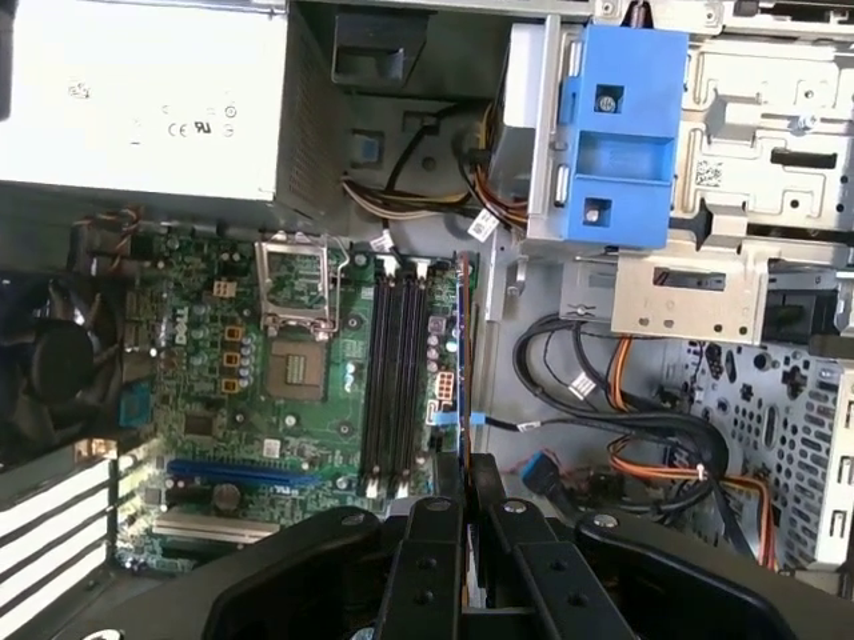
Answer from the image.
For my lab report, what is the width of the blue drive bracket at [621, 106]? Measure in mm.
45 millimeters

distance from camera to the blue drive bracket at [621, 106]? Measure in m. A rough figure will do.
0.20 meters

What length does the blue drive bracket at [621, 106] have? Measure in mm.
81 millimeters

